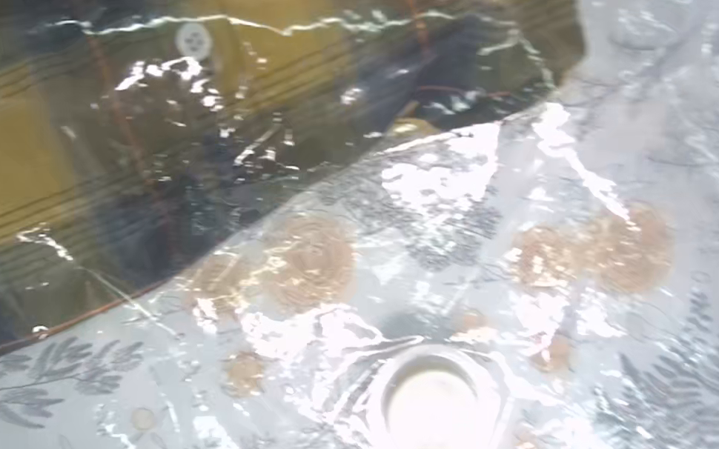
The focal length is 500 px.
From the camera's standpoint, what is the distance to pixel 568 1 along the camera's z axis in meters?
0.18

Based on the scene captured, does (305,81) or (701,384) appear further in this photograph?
(701,384)

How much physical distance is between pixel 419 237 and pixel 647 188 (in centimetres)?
10.7

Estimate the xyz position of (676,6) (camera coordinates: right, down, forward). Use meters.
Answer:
(0.146, -0.095, 0.235)

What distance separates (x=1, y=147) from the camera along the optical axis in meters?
0.17

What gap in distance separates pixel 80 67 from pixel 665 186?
24.8cm

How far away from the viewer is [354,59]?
180 millimetres

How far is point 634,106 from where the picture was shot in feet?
0.77

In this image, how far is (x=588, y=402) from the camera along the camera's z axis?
0.761 feet

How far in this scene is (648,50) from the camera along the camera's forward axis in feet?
0.77

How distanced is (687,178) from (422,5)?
0.15 meters

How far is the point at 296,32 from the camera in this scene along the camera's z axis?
0.18 m

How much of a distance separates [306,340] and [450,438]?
0.08m

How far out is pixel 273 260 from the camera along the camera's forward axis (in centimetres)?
22.3

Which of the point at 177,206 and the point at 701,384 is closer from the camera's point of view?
the point at 177,206

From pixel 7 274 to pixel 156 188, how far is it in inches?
2.38

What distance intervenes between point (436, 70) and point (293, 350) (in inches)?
4.99

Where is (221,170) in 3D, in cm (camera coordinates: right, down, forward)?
(-5.1, -1.9, 18.2)

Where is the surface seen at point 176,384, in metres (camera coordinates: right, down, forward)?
(-0.081, 0.066, 0.220)

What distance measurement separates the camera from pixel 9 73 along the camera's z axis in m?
0.17

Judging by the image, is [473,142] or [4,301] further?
[473,142]
